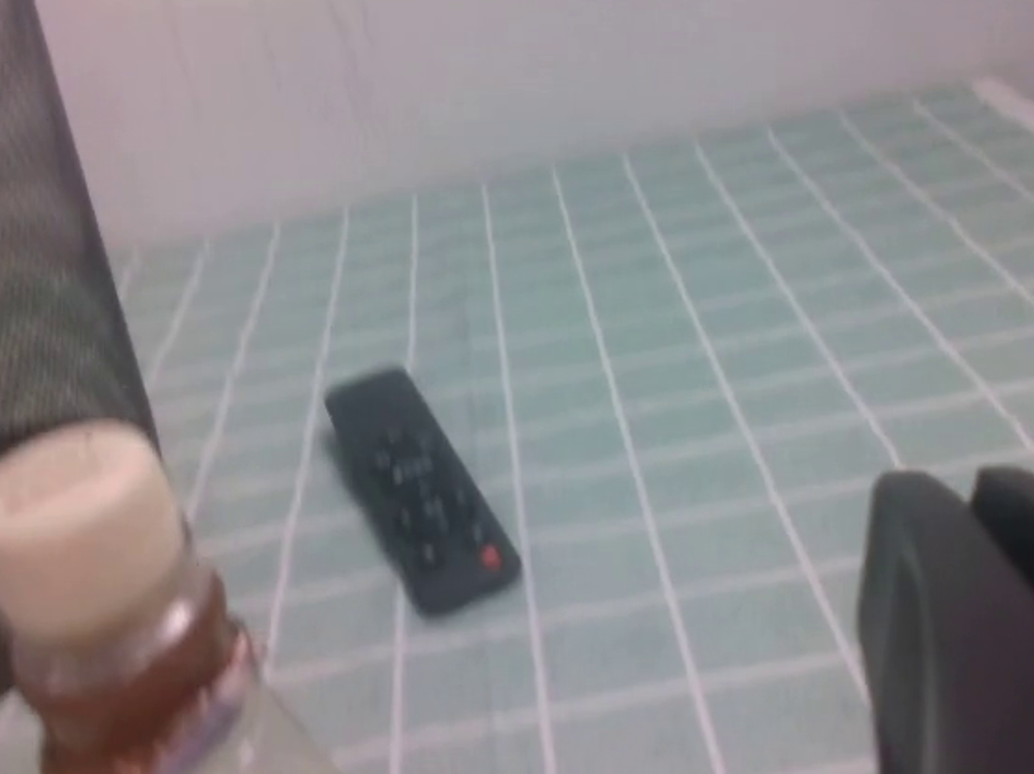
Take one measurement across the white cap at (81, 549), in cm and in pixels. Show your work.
True size ≈ 3.9 cm
Opposite edges: (36, 439), (113, 628)
Size in pixels = √((113 - 36)² + (628 - 439)²) = 204 px
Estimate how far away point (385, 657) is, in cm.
40.8
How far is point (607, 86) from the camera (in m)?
0.76
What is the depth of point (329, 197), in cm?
77.7
